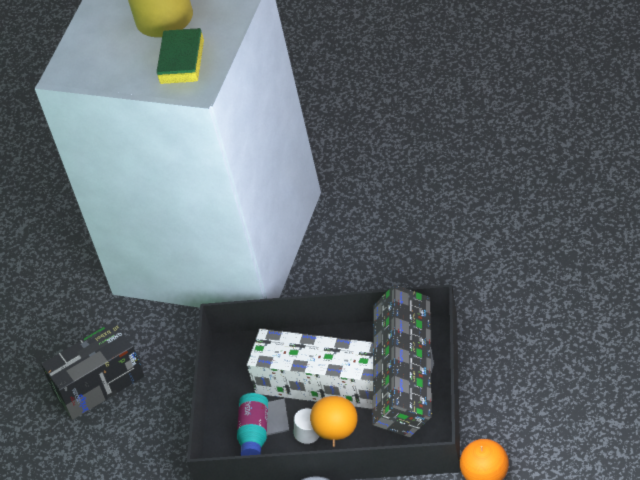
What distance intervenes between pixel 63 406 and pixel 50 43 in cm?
85.7

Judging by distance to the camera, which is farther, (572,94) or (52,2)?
(52,2)

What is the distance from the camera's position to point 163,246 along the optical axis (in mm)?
3101

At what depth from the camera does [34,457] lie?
3.060 m

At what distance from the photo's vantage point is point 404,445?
113.13 inches

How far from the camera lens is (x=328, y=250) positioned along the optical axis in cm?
324.0

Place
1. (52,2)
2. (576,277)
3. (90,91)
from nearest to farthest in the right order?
(90,91) → (576,277) → (52,2)

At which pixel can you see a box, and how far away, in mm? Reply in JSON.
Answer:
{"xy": [312, 367], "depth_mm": 2988}

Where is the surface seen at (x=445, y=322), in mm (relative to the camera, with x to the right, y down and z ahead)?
(198, 130, 3100)

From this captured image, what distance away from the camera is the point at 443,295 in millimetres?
3070

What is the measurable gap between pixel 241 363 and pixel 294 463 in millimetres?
257

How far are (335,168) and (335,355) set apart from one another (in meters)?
0.468

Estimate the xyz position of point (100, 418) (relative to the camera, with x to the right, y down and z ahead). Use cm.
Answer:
(-34.5, 28.1, 308.9)

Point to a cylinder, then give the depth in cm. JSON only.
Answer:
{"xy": [304, 427], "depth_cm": 295.2}

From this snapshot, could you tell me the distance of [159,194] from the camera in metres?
2.997

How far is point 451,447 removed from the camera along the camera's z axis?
2868mm

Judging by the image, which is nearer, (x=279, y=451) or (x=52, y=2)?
(x=279, y=451)

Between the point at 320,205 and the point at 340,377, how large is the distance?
43.1cm

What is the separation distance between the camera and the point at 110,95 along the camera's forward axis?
2852mm
